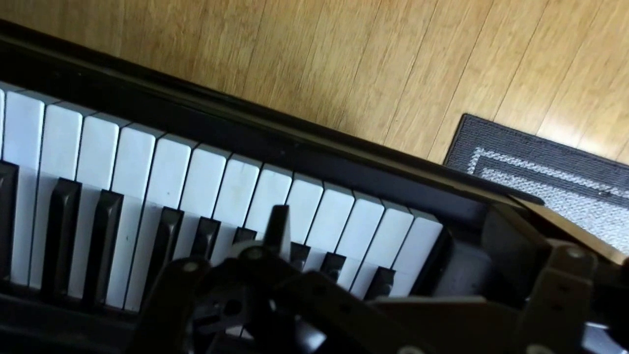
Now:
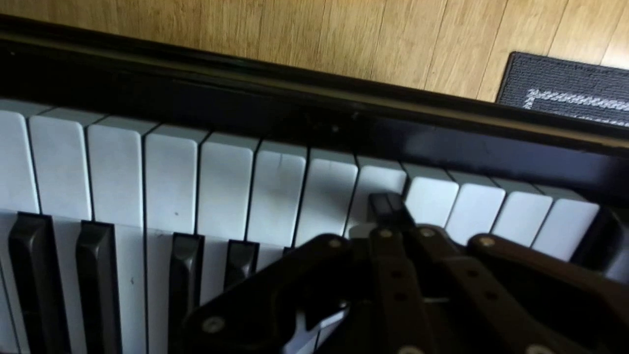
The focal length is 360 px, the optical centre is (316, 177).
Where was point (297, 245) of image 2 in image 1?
[246, 227]
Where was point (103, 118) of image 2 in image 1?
[130, 123]
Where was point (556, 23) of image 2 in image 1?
[501, 95]
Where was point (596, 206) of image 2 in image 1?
[441, 225]
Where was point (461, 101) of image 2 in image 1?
[376, 146]
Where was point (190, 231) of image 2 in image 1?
[175, 207]
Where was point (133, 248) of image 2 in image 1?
[133, 213]
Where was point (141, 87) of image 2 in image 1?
[159, 107]
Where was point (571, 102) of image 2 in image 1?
[510, 163]
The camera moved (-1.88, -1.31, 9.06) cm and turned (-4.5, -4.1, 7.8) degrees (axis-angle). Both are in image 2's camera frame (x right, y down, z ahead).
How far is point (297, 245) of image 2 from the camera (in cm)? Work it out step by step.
In image 1: (246, 227)
Lens distortion: small
Corrected for the turn = (246, 227) rotated by (4.5, 4.1, -7.8) degrees = (278, 205)
Shift in y = 205 - 245 = -40 px
Pixels from centre = 205 - 177 = 28 px
Depth = (focal length * move down - pixels from centre * move ahead) / shift = (360 * (-1.31) - 28 * 9.06) / (-40) = (-471.6 - 253.68) / (-40) = -725.28 / (-40) = 18.1 cm
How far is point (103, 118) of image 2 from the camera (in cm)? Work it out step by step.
In image 1: (130, 123)
Lens distortion: small
Corrected for the turn = (130, 123) rotated by (4.5, 4.1, -7.8) degrees = (152, 120)
Shift in x = 152 - 103 = 49 px
Pixels from centre = 152 - 316 = -164 px
Depth = (focal length * move right - pixels from centre * move ahead) / shift = (360 * (-1.88) - (-164) * 9.06) / 49 = (-676.8 - (-1485.84)) / 49 = 809.04 / 49 = 16.5 cm
